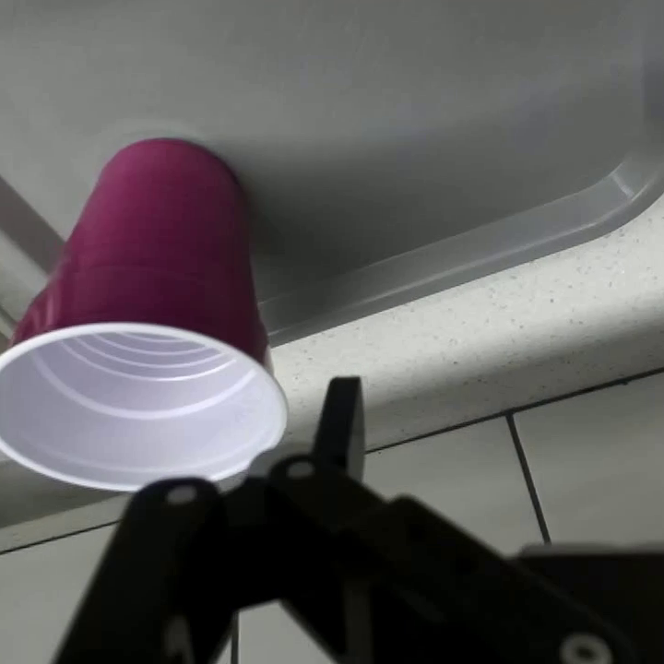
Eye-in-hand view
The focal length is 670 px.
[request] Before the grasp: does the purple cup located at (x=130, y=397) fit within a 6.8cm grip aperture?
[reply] no
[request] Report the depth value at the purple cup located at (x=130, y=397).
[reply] roughly 260mm
